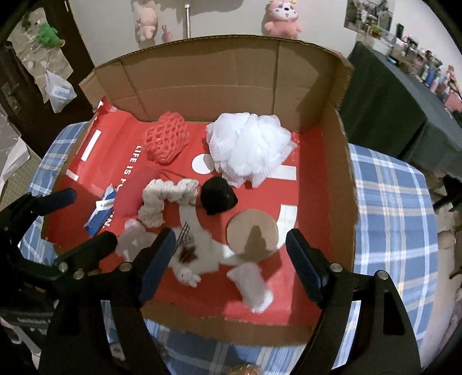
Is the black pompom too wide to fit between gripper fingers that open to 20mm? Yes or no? Yes
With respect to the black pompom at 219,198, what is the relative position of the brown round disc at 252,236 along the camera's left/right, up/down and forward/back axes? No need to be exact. 35mm right, 40mm down and 1mm forward
